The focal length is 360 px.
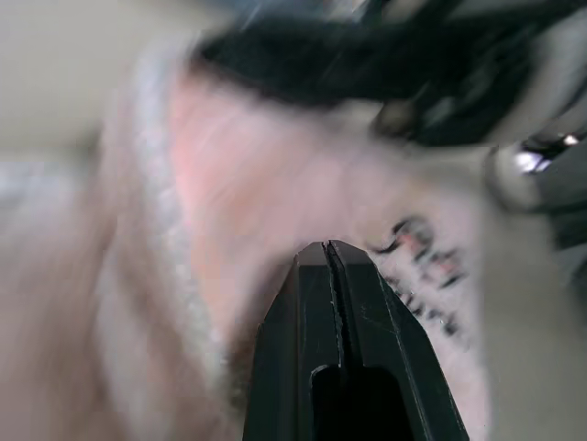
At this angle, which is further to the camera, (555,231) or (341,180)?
(555,231)

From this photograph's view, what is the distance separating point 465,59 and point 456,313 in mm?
87

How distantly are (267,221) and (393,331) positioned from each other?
0.048m

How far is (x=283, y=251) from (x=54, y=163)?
0.245 feet

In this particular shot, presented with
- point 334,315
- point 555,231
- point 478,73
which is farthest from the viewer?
point 555,231

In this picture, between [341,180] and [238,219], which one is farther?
[341,180]

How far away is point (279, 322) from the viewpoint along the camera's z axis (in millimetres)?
65

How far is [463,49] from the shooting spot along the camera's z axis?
0.123 metres

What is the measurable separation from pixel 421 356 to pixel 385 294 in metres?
0.013

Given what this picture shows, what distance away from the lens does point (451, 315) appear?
11.4cm

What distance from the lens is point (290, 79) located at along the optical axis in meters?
0.118

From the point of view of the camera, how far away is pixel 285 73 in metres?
0.117

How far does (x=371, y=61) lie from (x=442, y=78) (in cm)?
2.8

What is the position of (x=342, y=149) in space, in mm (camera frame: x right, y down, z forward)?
(19, -28, 140)

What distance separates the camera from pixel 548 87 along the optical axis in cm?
12.0

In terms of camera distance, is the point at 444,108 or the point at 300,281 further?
the point at 444,108

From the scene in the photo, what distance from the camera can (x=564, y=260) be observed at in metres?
0.194

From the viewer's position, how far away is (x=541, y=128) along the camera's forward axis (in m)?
0.129

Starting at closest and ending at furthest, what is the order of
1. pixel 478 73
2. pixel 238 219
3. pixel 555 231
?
pixel 238 219 < pixel 478 73 < pixel 555 231

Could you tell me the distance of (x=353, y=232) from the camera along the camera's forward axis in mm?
114

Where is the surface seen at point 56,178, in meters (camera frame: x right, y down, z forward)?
(-0.069, -0.013, 0.104)

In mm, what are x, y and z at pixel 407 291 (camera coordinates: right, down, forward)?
(34, 20, 107)
